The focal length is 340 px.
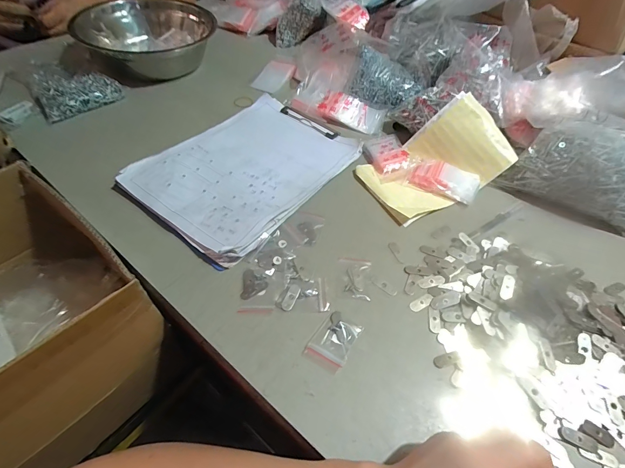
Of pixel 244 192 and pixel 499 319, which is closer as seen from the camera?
pixel 499 319

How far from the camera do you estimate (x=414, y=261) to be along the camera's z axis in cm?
42.2

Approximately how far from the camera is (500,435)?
24.7cm

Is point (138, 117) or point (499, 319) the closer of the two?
point (499, 319)

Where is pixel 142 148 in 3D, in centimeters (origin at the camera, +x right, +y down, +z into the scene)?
(-31.0, -15.7, 61.7)

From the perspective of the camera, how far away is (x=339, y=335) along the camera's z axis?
35.2cm

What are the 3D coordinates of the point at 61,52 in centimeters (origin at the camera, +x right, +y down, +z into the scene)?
(-47.1, -34.2, 63.5)

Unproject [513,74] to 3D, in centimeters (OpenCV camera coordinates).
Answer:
(35.7, -28.4, 60.1)

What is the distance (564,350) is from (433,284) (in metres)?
0.141

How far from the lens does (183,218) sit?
16.64 inches

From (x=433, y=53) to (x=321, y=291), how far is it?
48.2 cm

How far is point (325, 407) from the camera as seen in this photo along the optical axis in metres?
0.311

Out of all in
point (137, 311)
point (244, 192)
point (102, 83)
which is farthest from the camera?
point (102, 83)

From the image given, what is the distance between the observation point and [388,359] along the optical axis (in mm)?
347

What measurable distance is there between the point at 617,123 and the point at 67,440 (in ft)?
2.611

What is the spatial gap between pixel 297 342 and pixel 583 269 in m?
0.373

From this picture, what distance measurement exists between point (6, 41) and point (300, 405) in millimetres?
1009

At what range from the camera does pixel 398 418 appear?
0.312m

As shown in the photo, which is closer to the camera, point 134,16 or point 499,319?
point 499,319

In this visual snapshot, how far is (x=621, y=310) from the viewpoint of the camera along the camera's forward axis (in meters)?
0.392

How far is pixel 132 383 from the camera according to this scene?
39.3cm

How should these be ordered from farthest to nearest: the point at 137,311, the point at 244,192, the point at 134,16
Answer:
1. the point at 134,16
2. the point at 244,192
3. the point at 137,311

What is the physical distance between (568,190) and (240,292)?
0.463 m
